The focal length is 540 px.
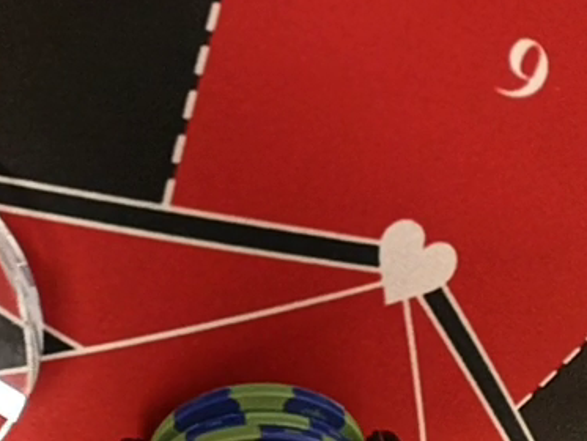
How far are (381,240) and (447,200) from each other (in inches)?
0.57

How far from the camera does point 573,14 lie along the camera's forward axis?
0.097 m

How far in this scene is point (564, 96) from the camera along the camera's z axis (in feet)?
0.325

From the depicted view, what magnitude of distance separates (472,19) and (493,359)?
68mm

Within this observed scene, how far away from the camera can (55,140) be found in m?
0.084

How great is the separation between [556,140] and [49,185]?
0.315 ft

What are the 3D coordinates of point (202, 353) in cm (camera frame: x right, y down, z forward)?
(-1.6, 2.4, 9.5)

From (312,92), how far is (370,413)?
63mm

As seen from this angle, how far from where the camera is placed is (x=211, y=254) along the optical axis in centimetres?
9.2

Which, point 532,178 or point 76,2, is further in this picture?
point 532,178

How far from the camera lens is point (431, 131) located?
9.5cm

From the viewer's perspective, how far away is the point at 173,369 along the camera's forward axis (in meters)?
0.095

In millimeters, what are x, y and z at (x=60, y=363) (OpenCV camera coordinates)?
(-42, 27, 91)

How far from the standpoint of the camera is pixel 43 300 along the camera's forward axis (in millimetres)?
89

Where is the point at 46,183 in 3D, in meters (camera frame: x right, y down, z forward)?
(-0.042, -0.006, 0.085)

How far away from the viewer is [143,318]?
92 millimetres

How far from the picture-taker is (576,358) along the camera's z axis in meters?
0.111

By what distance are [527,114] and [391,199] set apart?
33mm

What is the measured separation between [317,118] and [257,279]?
30mm
